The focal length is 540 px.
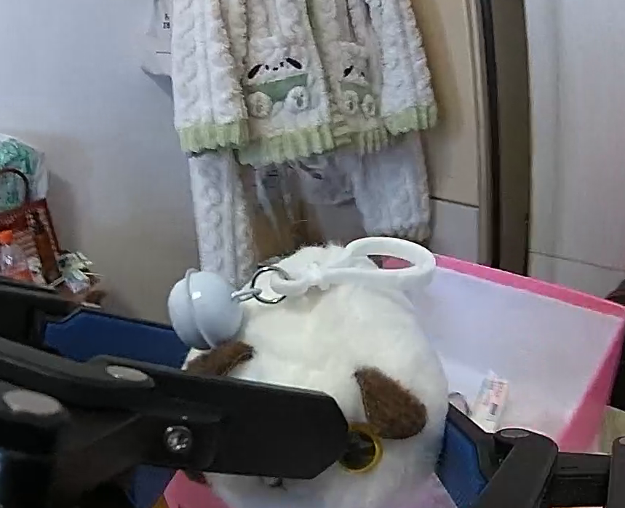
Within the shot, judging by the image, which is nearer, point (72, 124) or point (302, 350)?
point (302, 350)

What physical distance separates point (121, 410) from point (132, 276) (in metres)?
1.572

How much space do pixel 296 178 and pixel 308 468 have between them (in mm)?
1532

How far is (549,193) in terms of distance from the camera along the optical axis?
3.287 feet

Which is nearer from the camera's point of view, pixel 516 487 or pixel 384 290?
pixel 516 487

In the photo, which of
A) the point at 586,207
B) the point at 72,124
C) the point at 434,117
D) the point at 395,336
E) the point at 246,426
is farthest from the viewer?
the point at 72,124

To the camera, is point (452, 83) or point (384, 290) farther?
point (452, 83)

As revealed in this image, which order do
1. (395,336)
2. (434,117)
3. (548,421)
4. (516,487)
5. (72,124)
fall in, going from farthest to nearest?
(72,124)
(434,117)
(548,421)
(395,336)
(516,487)

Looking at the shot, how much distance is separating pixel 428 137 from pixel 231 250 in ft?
1.829

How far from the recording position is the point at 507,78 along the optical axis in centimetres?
117.4

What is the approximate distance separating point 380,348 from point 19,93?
1430mm

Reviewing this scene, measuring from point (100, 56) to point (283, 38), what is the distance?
674 mm

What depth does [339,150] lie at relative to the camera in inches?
42.60

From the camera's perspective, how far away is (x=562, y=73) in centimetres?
89.7

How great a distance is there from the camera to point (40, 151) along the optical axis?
4.285ft

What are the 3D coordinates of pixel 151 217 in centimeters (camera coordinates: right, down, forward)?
(-47.8, -11.3, 156.8)

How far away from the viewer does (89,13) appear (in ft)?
4.225

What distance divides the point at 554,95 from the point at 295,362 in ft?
3.238

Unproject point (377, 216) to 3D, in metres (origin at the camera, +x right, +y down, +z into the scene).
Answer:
(0.159, -0.092, 1.325)

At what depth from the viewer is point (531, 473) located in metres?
0.078

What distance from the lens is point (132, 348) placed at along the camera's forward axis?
0.156m

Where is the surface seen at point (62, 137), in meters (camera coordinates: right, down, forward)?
(-0.673, -0.322, 1.335)

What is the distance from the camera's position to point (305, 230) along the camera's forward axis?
5.634 ft
